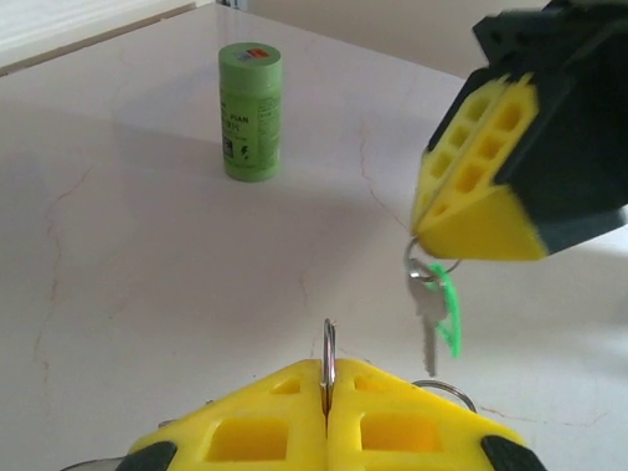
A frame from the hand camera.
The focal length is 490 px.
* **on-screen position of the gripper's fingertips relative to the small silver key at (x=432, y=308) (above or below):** below
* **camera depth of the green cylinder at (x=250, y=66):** 14.3 inches
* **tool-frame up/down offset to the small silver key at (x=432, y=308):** down 5.4 inches
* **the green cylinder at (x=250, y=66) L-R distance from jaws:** left 2.2 inches
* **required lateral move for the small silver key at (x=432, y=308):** right
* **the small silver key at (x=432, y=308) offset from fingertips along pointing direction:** 8.0 inches
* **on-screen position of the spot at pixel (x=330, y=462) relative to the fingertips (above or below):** below
